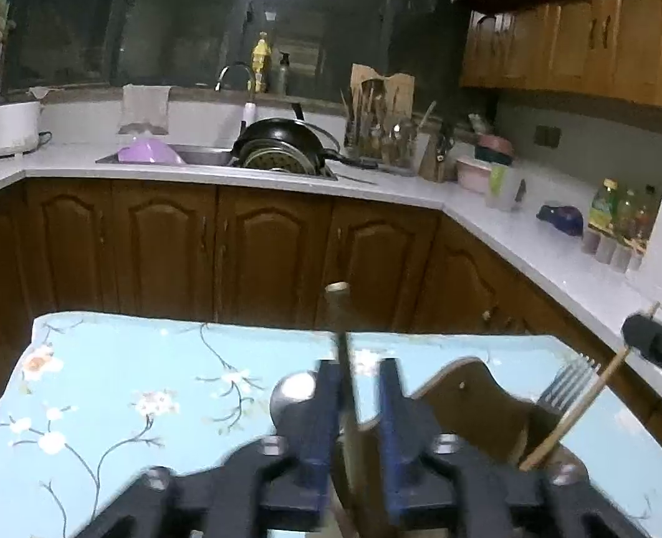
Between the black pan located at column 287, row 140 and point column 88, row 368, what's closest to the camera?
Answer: point column 88, row 368
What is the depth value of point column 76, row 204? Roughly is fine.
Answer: 1.02 meters
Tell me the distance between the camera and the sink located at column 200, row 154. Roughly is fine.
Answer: 1.39 meters
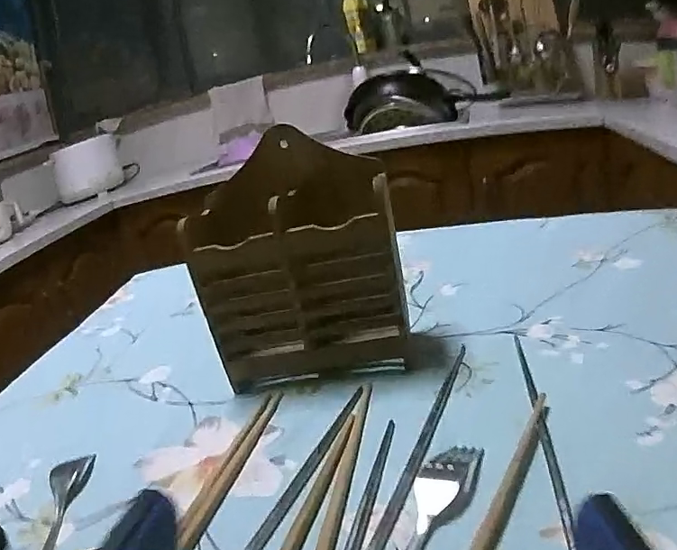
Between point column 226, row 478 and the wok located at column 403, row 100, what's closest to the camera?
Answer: point column 226, row 478
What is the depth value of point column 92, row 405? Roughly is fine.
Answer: 0.45 meters
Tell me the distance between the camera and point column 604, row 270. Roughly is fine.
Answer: 0.48 meters
